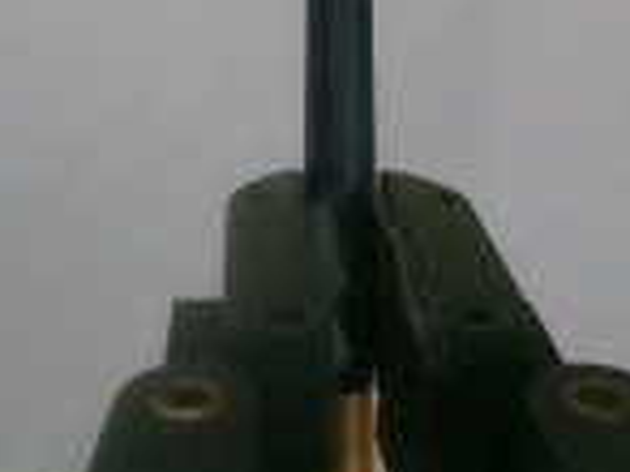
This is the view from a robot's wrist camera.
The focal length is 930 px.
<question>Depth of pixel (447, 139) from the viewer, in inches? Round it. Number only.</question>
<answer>9</answer>
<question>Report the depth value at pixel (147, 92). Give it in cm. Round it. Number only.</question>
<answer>21</answer>
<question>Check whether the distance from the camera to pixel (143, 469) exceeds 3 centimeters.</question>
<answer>Yes</answer>
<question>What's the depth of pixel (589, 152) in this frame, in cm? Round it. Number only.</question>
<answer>23</answer>
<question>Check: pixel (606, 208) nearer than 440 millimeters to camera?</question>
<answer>Yes</answer>
